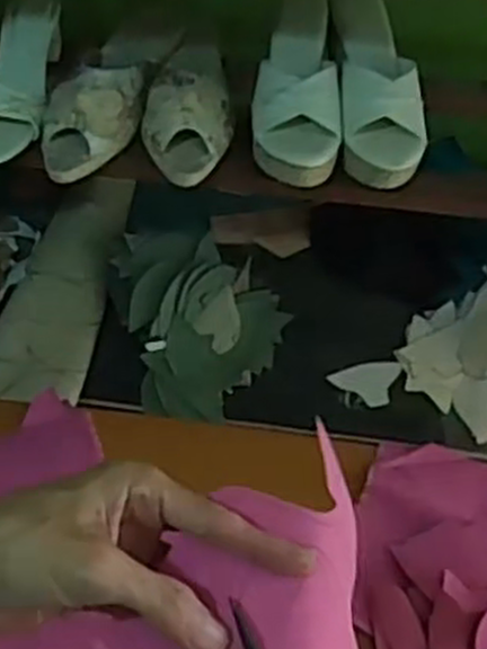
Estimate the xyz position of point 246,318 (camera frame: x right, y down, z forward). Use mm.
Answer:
(2, -7, 1041)

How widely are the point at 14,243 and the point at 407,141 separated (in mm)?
499

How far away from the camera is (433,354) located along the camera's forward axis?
104.4cm

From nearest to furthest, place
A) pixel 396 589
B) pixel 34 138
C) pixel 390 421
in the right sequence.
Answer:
pixel 396 589
pixel 34 138
pixel 390 421

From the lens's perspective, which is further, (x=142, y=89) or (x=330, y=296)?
(x=330, y=296)

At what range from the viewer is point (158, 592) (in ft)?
1.20

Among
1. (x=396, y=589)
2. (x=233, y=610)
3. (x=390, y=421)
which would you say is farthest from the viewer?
(x=390, y=421)

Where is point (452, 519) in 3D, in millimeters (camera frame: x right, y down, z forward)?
(184, 173, 815)

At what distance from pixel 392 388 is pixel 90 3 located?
57.6 cm

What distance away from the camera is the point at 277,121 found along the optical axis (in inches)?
33.63

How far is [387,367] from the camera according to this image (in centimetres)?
103.5

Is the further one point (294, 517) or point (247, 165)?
point (247, 165)

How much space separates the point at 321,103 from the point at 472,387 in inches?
14.48

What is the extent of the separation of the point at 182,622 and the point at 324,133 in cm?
57.5

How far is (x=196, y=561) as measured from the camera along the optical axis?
1.326ft

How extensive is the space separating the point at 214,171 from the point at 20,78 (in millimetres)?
220

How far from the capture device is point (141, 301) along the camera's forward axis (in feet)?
3.26

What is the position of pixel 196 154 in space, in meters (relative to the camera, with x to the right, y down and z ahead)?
(-0.045, -0.161, 0.858)

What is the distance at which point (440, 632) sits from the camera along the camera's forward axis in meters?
0.76

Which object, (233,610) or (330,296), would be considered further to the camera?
(330,296)

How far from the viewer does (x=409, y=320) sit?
3.518 ft

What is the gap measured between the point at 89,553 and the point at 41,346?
637mm

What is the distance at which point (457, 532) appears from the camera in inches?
31.85
